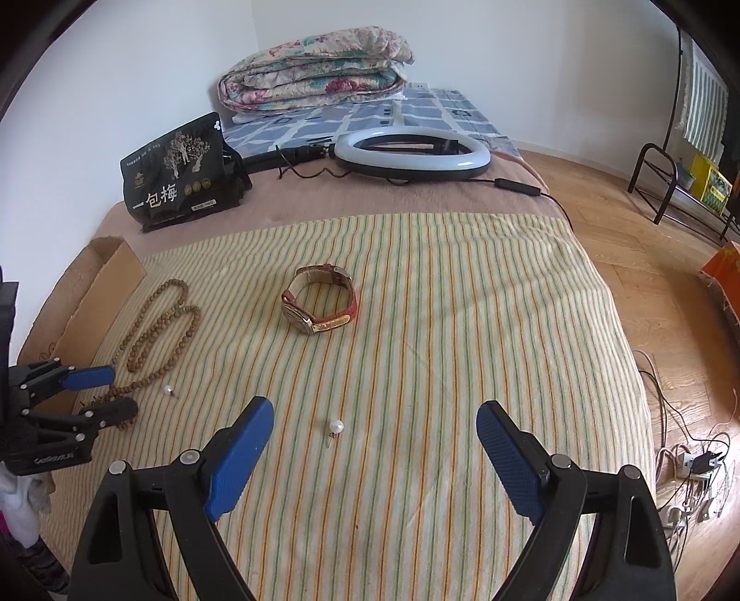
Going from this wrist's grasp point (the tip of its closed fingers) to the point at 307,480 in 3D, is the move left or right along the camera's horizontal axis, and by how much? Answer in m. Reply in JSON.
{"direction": "left", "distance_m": 0.041}

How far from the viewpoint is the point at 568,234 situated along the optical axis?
0.878ft

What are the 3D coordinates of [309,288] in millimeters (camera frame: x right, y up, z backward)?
(-55, 28, -242)

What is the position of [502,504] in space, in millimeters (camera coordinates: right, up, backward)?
(79, -111, -134)

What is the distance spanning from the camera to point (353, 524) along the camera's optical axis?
0.137 m

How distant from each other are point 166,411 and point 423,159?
0.395 metres

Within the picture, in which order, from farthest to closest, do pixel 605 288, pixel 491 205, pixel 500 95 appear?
pixel 500 95
pixel 491 205
pixel 605 288

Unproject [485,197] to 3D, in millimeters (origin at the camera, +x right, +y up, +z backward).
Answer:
(146, 159, -322)

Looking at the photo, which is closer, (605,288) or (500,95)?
(605,288)

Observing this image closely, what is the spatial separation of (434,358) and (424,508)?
0.103 m

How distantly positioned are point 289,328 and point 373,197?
207mm

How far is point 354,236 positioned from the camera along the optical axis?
11.09 inches

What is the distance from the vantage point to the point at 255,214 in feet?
1.127

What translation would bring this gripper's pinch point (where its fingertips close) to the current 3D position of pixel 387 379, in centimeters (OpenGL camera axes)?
(0.9, -0.3, -6.0)

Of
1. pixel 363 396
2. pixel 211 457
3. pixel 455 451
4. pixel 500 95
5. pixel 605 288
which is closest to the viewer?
pixel 211 457

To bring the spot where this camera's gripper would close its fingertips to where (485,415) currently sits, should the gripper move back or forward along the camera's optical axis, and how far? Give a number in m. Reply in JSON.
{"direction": "back", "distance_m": 0.026}

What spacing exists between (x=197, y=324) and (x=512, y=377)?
270mm

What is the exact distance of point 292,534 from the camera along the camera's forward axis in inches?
5.25

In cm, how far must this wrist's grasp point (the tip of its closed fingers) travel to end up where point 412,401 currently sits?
5.9

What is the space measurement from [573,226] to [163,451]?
1.209 m

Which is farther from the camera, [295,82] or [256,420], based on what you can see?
[295,82]

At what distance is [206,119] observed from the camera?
273mm

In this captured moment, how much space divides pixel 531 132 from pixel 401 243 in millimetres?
1583

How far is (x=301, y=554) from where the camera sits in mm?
125

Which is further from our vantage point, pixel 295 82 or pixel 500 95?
pixel 500 95

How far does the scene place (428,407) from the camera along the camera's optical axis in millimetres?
176

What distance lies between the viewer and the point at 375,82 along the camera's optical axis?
757 millimetres
